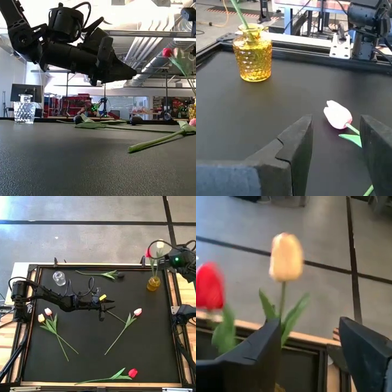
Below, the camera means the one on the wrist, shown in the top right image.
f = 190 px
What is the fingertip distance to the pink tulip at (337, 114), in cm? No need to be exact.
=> 17 cm
